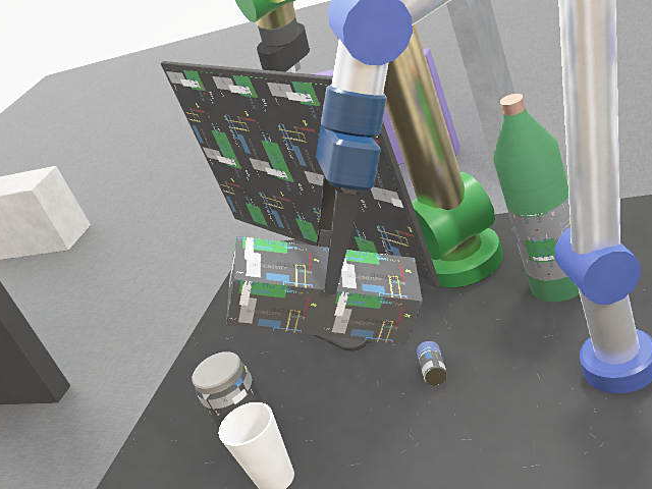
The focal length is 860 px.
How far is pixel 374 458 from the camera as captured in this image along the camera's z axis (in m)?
1.129

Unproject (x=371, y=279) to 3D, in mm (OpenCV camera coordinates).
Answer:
(50, 38, 943)

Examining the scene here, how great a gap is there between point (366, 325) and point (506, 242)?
1.779 ft

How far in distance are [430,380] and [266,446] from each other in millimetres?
253

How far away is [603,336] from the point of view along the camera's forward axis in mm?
1052

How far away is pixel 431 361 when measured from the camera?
1.197 m

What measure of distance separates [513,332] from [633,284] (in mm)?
265

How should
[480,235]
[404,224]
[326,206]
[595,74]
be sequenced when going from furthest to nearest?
[480,235] > [404,224] > [326,206] > [595,74]

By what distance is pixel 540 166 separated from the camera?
3.750ft

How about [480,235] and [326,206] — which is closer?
[326,206]

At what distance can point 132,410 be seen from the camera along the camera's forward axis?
109.97 inches

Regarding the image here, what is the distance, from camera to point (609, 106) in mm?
901

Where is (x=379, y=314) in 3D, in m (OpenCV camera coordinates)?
(0.058, 0.076, 0.943)

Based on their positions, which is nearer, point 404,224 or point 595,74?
point 595,74

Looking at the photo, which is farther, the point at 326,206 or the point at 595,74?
the point at 326,206

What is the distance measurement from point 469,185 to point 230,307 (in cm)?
54.6

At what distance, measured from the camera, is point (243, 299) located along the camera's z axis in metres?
0.920

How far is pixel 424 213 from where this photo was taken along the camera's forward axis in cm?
131.7

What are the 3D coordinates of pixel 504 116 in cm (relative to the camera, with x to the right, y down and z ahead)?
(23.7, -16.9, 114.5)

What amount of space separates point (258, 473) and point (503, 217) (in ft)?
2.113

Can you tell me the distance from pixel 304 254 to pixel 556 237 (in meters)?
0.424

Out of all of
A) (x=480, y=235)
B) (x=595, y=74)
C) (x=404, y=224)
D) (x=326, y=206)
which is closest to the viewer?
(x=595, y=74)

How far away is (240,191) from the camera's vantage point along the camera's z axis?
147.5 centimetres
